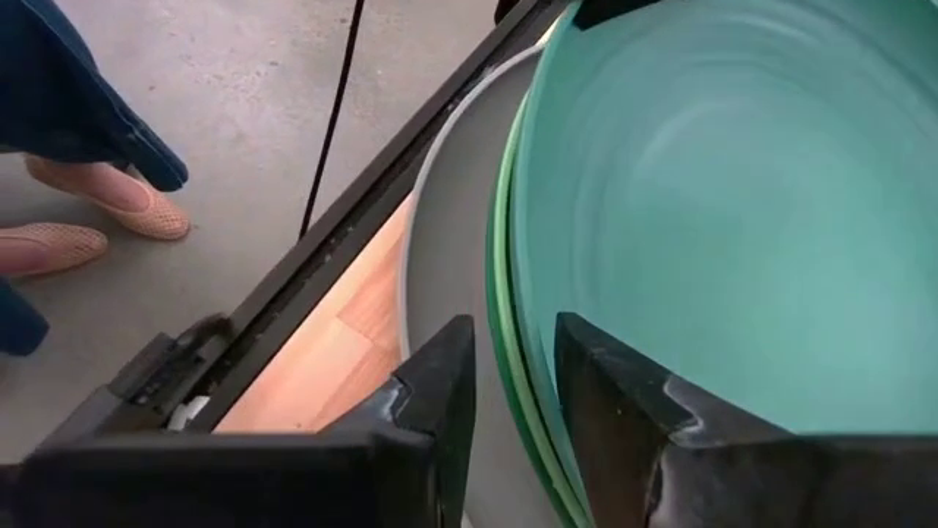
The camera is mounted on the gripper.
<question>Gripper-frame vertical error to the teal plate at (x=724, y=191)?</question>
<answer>The gripper should go 0.9 in up.</answer>
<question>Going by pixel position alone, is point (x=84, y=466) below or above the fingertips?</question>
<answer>In the image, point (x=84, y=466) is below the fingertips.</answer>
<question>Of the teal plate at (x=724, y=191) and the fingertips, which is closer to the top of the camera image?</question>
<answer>The teal plate at (x=724, y=191) is closer to the top edge than the fingertips.</answer>
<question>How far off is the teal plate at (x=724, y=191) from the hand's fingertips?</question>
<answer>Close to 4.1 in.</answer>
